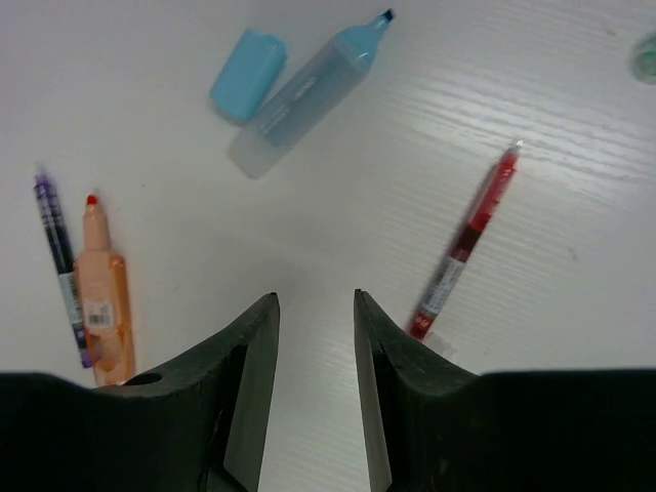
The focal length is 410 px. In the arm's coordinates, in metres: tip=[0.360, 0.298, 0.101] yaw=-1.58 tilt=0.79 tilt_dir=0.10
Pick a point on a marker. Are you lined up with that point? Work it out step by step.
Marker: at (44, 190)
Going straight down, the gripper lands at: (335, 272)
Offset right in the image ≈ -0.164 m
Offset up in the image ≈ 0.047 m
Image right, in the arm's axes = (cos(yaw), sin(yaw)) = (cos(-1.58), sin(-1.58)) = (-0.009, -1.000)
Image up, in the arm's axes = (-sin(yaw), cos(yaw)) = (1.000, -0.009)
Move = offset right × image right + offset up × image up = -0.164 × (-0.009, -1.000) + 0.047 × (1.000, -0.009) = (0.048, 0.164) m
Goal = tip + move = (0.360, 0.298) + (0.048, 0.164) = (0.408, 0.462) m
Distance to move = √(0.048² + 0.164²) = 0.171 m
Lined up (within 0.02 m)? 0.171 ≥ 0.02, so no
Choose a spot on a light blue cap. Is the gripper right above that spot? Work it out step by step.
Light blue cap: at (253, 66)
Going straight down, the gripper lands at: (335, 272)
Offset right in the image ≈ -0.036 m
Offset up in the image ≈ 0.103 m
Image right, in the arm's axes = (cos(yaw), sin(yaw)) = (cos(-1.58), sin(-1.58)) = (-0.009, -1.000)
Image up, in the arm's axes = (-sin(yaw), cos(yaw)) = (1.000, -0.009)
Move = offset right × image right + offset up × image up = -0.036 × (-0.009, -1.000) + 0.103 × (1.000, -0.009) = (0.103, 0.035) m
Goal = tip + move = (0.360, 0.298) + (0.103, 0.035) = (0.463, 0.333) m
Distance to move = √(0.103² + 0.035²) = 0.109 m
Lined up (within 0.02 m)? 0.109 ≥ 0.02, so no
